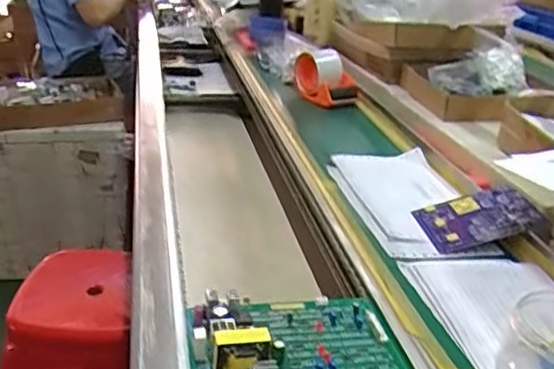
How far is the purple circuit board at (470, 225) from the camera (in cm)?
69.1
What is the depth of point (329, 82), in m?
1.09
